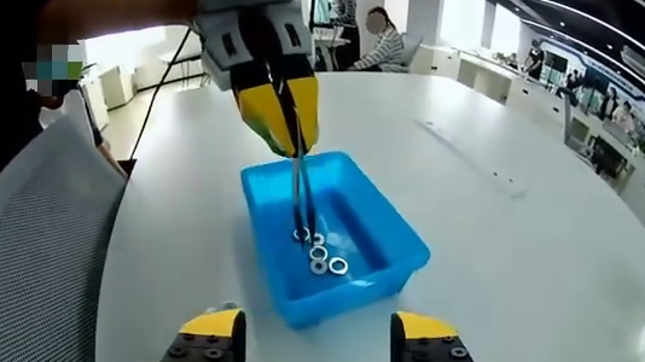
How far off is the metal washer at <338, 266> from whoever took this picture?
approx. 232mm

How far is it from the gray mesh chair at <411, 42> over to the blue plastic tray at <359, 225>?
approx. 2499mm

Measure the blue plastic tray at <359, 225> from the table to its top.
approx. 53mm

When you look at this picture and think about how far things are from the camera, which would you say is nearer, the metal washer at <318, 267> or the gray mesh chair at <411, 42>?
the metal washer

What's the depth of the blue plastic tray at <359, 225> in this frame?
approx. 270mm

